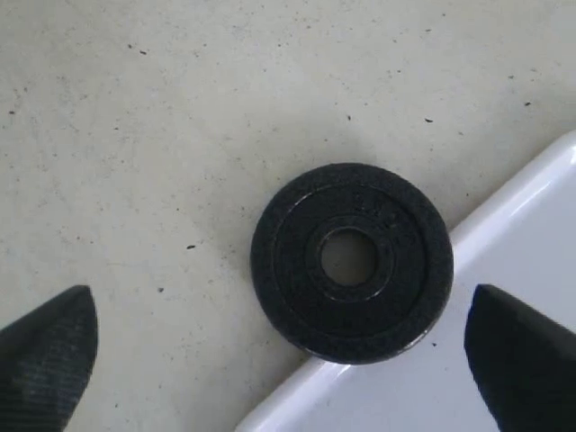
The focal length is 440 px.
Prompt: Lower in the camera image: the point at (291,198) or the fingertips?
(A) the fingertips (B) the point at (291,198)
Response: A

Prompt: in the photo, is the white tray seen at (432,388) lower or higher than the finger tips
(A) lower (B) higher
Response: A

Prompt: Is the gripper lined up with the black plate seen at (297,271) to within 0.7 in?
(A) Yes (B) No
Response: B

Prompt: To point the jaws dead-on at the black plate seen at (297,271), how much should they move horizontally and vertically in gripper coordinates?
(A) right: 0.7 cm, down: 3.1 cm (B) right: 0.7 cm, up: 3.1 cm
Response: A

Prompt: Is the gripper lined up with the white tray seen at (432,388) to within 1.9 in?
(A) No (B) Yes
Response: A

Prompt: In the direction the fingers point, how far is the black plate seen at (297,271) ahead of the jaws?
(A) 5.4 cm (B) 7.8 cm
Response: B

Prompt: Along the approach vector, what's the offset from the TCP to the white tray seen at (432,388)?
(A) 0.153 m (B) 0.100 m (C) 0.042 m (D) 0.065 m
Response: D

